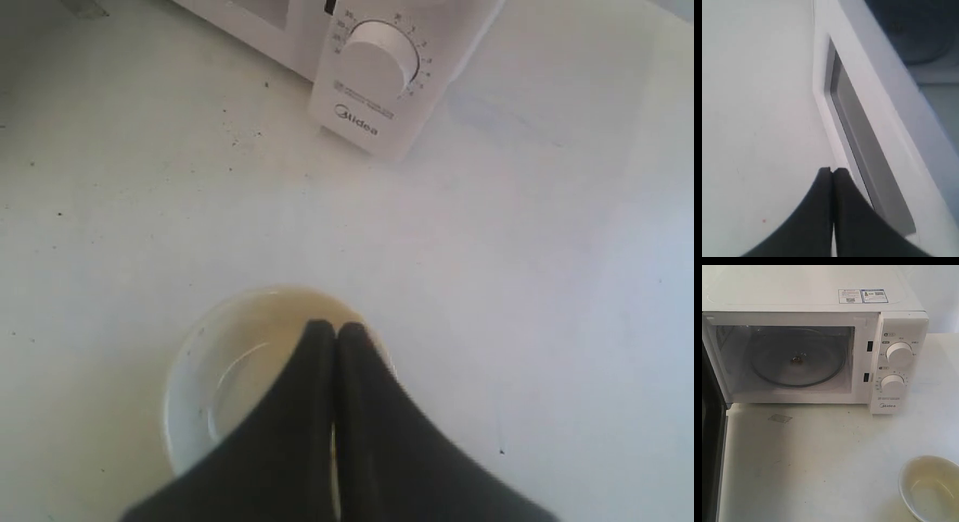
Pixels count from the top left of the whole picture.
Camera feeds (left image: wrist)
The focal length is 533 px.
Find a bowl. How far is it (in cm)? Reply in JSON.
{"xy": [228, 379], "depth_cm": 33.5}
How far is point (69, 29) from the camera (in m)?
0.448
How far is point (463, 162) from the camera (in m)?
0.451
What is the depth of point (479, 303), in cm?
39.0
